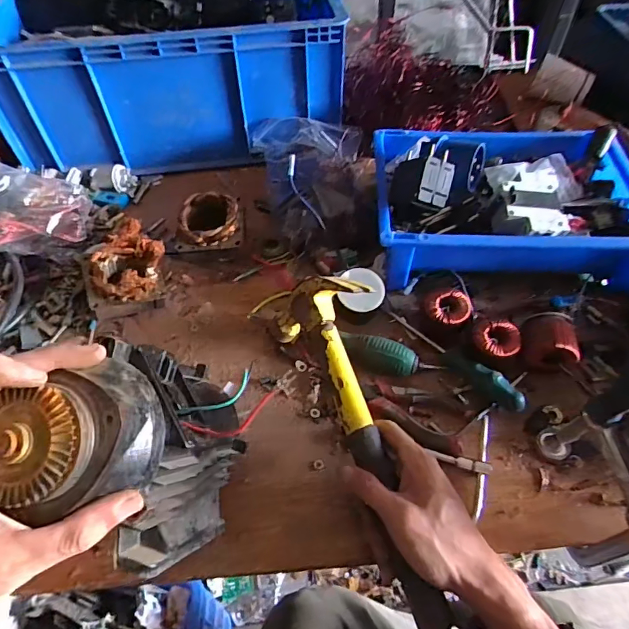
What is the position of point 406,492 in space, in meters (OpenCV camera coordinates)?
(0.071, 0.136, 0.352)

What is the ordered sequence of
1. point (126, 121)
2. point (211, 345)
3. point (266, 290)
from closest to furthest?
point (211, 345) → point (266, 290) → point (126, 121)

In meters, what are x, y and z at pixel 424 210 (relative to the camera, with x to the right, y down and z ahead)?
(0.122, -0.115, 0.510)

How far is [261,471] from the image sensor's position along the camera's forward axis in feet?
1.405

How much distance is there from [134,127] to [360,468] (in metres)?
0.549

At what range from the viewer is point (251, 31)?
57.0 centimetres

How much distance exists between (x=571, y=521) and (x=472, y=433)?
10.7cm

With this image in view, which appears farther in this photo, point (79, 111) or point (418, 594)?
point (79, 111)

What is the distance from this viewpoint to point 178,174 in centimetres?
70.9

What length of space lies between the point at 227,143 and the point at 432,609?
0.626 m

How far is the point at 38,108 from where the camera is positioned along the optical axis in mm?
605

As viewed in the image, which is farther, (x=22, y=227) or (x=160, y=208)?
(x=160, y=208)

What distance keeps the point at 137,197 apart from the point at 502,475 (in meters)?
0.589

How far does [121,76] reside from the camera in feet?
1.911

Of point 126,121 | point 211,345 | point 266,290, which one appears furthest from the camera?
point 126,121

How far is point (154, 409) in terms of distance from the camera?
264mm

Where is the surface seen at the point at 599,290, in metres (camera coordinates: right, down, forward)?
(0.346, -0.029, 0.556)

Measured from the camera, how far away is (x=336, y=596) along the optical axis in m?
0.616

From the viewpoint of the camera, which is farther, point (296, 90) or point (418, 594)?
point (296, 90)

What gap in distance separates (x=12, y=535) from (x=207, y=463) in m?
0.131

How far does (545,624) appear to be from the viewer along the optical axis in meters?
0.311

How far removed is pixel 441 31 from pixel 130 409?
1302mm

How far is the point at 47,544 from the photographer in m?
0.224
